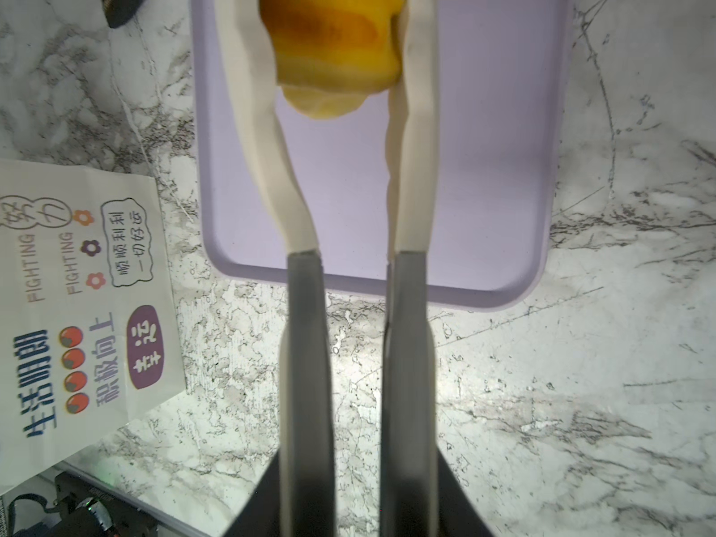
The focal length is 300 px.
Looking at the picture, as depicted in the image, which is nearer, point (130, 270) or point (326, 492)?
point (326, 492)

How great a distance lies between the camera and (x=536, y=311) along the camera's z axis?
0.630 feet

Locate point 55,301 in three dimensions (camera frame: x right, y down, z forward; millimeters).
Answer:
(-222, 22, 222)

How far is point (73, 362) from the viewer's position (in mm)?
233

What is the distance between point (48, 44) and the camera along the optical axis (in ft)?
1.09

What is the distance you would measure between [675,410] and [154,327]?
39.7 cm

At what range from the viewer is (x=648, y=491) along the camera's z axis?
7.26 inches

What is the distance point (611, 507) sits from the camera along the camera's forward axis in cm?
19.3

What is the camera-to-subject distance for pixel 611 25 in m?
0.16

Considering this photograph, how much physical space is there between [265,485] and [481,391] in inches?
7.21

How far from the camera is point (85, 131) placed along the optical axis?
0.33 metres

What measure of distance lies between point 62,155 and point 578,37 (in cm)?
51.0

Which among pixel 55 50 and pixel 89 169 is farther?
pixel 55 50

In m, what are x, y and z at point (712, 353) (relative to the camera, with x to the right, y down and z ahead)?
(0.193, 0.043, 0.164)

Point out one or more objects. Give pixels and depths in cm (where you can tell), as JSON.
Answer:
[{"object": "ridged yellow loaf", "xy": [338, 70]}, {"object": "lavender tray", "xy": [500, 185], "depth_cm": 18.6}]

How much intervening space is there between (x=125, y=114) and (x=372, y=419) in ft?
1.20

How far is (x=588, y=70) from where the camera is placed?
16.4cm

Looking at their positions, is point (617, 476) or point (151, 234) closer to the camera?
point (617, 476)
